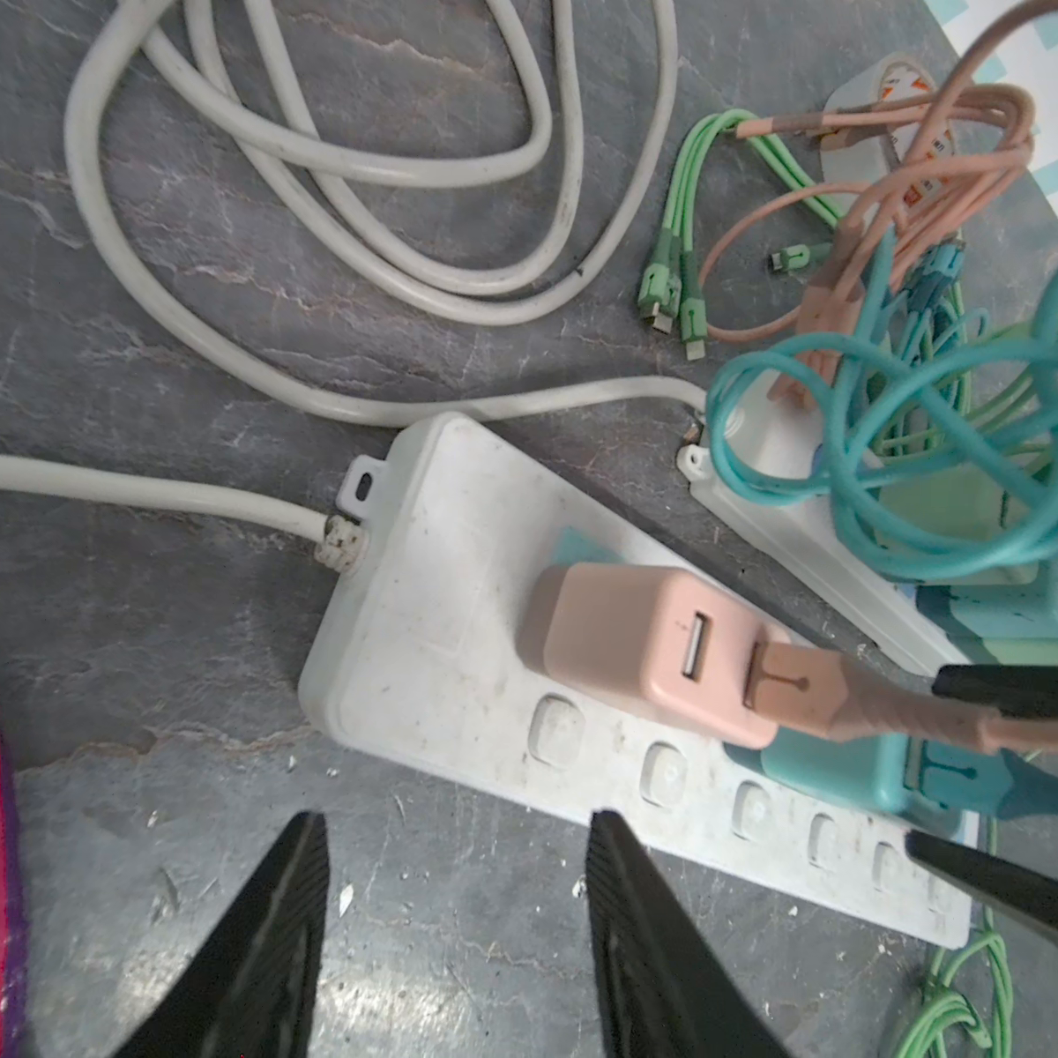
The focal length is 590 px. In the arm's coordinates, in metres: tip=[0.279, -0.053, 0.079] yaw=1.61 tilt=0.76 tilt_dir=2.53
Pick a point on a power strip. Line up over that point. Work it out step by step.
Power strip: at (420, 689)
Spot straight below the gripper: (320, 748)
Gap right in the image ≈ 0.013 m
Gap up in the image ≈ 0.018 m
Image right, in the arm's axes = (cos(yaw), sin(yaw)) = (cos(1.61), sin(1.61)) = (-0.039, 0.999)
Image up, in the arm's axes = (-sin(yaw), cos(yaw)) = (-0.999, -0.039)
Move = gap right × image right + gap up × image up = 0.013 × (-0.039, 0.999) + 0.018 × (-0.999, -0.039) = (-0.018, 0.012) m
New position = tip + move = (0.279, -0.053) + (-0.018, 0.012) = (0.261, -0.041) m
Distance to move = √((-0.018)² + 0.012²) = 0.022 m
Lined up already (within 0.02 m)? 0.022 ≥ 0.02, so no
